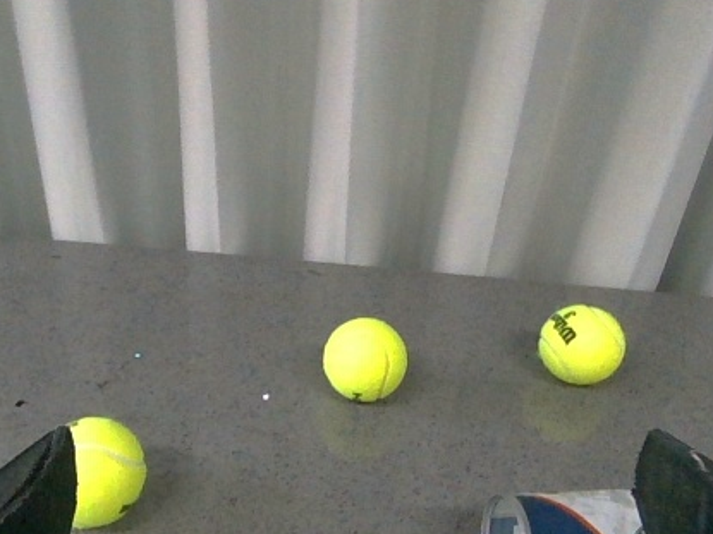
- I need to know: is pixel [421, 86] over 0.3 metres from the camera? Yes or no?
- yes
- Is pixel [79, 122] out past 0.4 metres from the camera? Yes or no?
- yes
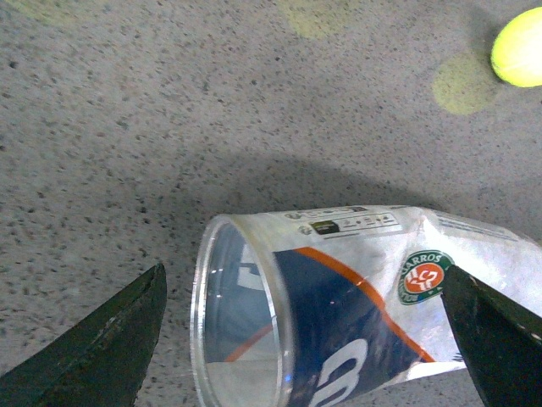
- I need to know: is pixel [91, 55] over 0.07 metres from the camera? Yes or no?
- yes
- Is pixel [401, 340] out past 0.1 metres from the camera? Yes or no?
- yes
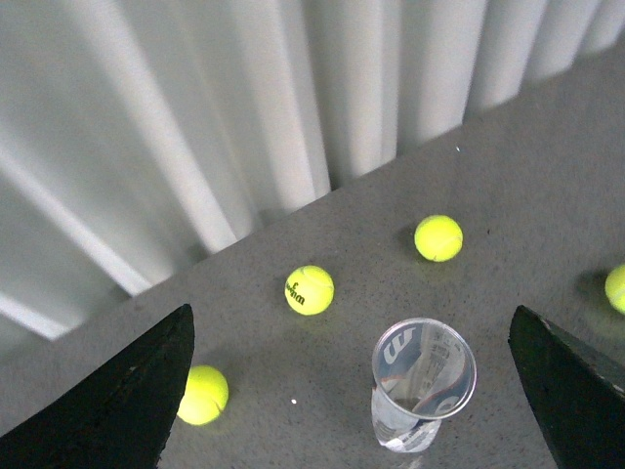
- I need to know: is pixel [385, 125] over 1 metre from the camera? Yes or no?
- no
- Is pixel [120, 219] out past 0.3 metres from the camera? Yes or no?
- yes
